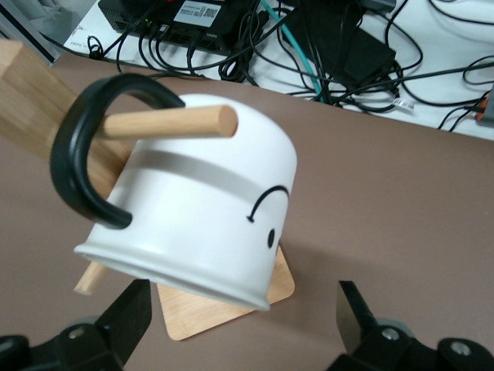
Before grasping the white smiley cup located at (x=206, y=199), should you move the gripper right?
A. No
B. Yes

A

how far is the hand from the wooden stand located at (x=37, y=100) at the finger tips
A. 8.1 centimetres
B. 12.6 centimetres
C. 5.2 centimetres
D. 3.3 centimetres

B

